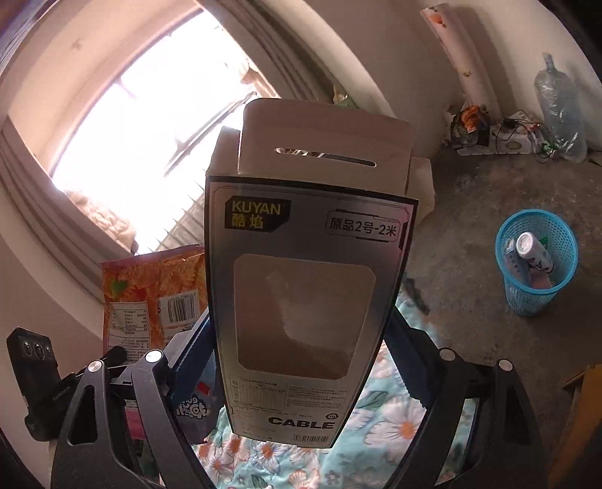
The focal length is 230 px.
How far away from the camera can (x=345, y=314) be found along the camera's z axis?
88mm

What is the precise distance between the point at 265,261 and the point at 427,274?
2.722ft

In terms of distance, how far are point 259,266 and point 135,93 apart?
2864 millimetres

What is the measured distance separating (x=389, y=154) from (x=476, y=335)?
2.316ft

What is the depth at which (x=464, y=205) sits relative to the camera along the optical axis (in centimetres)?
79.3

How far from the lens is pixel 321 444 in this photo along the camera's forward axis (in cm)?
11.4

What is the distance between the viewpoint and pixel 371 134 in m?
0.07

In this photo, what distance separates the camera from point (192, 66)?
1716 millimetres

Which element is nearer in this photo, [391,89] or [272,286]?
[272,286]

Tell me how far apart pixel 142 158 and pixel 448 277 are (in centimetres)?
270.6

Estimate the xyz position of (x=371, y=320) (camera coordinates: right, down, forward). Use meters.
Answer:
(0.030, 0.029, 0.088)

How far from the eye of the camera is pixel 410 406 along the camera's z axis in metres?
0.15

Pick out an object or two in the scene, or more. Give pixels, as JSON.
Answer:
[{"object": "empty black KUYAN cable box", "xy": [301, 301]}, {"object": "blue mesh trash basket", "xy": [534, 301]}]

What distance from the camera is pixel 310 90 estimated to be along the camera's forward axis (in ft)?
3.79

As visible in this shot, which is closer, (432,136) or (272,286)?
(272,286)

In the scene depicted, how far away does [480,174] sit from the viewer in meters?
0.80

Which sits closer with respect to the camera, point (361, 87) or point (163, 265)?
point (163, 265)

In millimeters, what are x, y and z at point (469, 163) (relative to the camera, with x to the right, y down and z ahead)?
(876, -435, 890)
